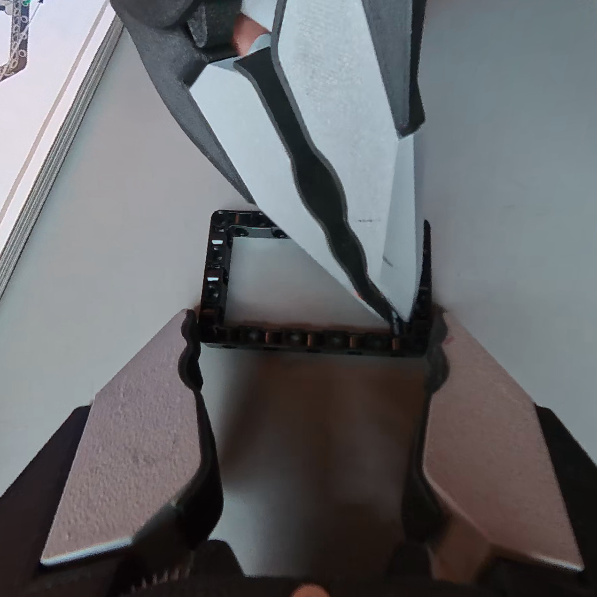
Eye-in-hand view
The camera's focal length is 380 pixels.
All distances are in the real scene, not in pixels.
pixel x=179, y=368 / pixel x=162, y=357 distance	0.3 inches
pixel x=484, y=66–pixel x=109, y=398 distance	8.3 inches
extra depth of pixel x=484, y=66 over pixel x=189, y=448	4.5 inches
excess range of pixel x=457, y=108 relative to pixel x=109, y=398	3.6 inches
lens-to-pixel x=162, y=357 distance	4.1 inches
